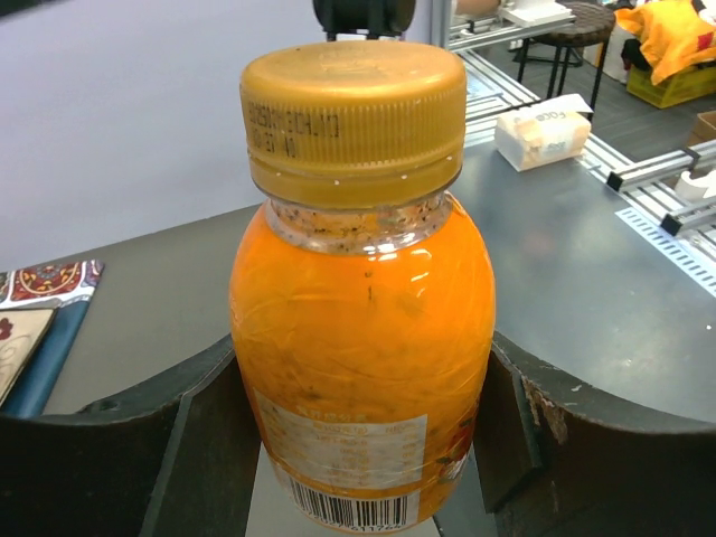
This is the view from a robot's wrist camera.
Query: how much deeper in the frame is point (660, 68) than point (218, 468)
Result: It's 204.6 cm deeper.
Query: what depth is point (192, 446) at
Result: Its depth is about 8.0 cm.
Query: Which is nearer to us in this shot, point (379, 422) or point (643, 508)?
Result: Point (643, 508) is closer to the camera.
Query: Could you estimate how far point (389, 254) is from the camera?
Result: Maybe 7.6 cm.
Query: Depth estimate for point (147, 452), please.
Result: Roughly 6.4 cm from the viewpoint.
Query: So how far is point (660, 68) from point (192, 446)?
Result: About 274.6 cm apart.
